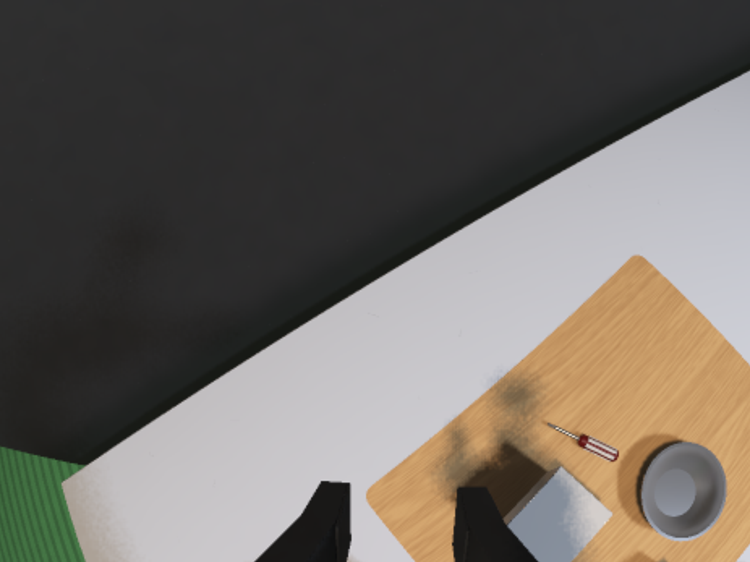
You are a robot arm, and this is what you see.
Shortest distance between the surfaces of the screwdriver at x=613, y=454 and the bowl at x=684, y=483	4 centimetres
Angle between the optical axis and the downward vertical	29°
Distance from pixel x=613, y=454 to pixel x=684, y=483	11 centimetres
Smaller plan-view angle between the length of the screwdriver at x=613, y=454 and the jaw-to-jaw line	28°
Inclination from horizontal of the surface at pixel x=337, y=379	0°
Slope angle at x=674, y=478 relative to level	1°
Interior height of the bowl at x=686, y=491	3 centimetres
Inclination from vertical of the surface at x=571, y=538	90°
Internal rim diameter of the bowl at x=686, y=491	11 centimetres
